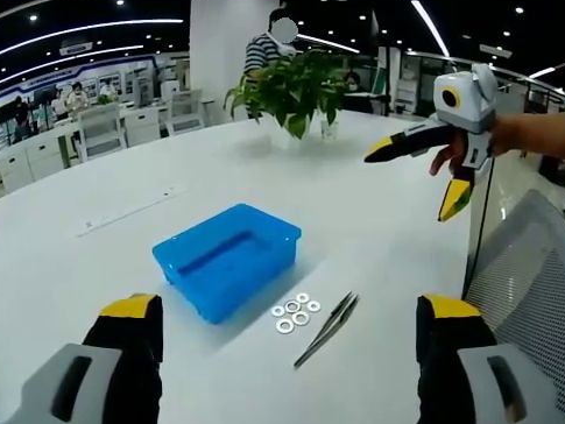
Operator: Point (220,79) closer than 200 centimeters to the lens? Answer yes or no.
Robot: No.
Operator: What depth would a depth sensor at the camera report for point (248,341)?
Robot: Approx. 23.7 centimeters.
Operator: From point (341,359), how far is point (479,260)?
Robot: Approx. 29.1 centimeters.
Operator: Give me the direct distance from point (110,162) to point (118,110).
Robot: Approx. 164.6 centimeters.
